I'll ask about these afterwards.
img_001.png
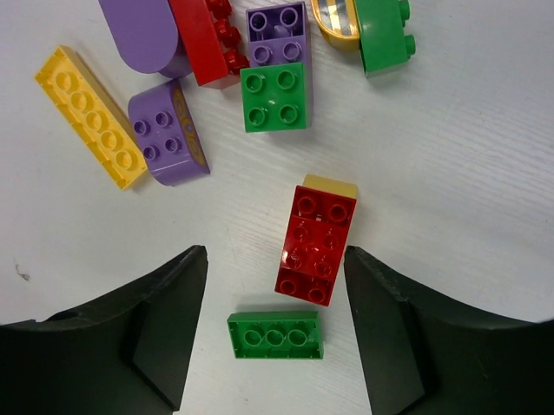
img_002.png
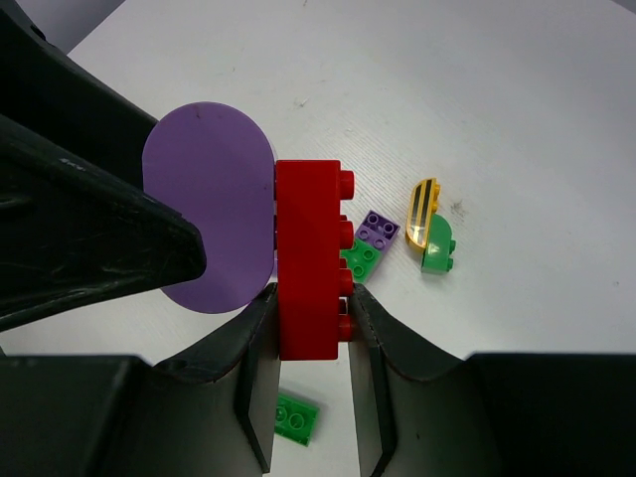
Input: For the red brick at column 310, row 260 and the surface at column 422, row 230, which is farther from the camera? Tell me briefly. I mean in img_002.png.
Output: The surface at column 422, row 230, it's more distant.
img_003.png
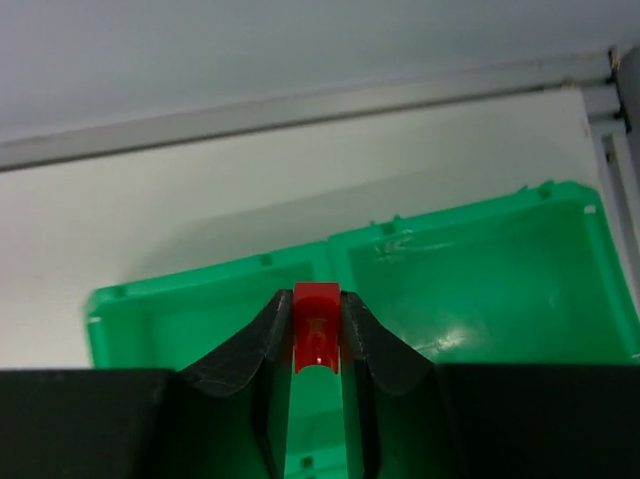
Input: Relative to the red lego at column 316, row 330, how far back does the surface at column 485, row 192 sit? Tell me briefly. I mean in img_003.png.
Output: About 0.184 metres further away.
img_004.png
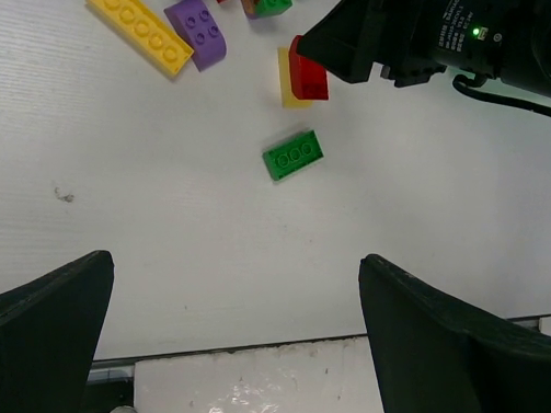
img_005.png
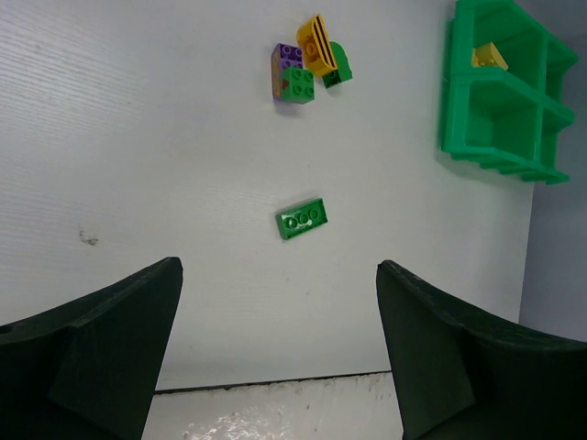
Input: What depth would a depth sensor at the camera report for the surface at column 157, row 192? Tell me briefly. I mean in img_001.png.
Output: The depth is 0.236 metres.
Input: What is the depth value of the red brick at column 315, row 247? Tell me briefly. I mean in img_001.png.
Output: Roughly 0.182 metres from the viewpoint.
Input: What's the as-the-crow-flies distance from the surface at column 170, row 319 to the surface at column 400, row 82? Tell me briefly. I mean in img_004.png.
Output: Around 0.277 metres.
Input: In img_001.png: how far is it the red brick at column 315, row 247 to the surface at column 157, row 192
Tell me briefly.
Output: Looks like 0.120 metres.
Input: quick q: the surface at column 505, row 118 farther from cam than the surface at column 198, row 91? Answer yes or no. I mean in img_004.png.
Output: yes
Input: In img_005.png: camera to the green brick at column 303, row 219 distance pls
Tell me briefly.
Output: About 0.425 metres from the camera.
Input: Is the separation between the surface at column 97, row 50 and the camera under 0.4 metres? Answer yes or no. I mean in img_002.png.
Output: no
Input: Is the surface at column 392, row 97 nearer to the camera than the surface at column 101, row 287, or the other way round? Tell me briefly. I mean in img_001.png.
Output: The surface at column 392, row 97 is closer.
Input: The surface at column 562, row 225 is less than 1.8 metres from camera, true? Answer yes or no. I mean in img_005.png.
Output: yes
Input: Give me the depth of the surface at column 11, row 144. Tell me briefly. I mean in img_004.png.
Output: 0.324 metres, roughly.
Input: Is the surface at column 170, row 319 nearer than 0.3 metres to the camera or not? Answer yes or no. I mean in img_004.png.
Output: no
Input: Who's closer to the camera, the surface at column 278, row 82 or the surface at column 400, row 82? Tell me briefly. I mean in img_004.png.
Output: Looks like the surface at column 400, row 82.
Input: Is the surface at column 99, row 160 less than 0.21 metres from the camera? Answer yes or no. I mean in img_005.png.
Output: no
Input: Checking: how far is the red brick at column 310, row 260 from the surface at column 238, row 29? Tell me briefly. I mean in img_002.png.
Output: Around 0.420 metres, point to point.
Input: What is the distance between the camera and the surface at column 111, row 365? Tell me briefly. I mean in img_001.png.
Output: Roughly 0.069 metres.
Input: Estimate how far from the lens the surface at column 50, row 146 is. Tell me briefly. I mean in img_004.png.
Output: I'd say 0.338 metres.
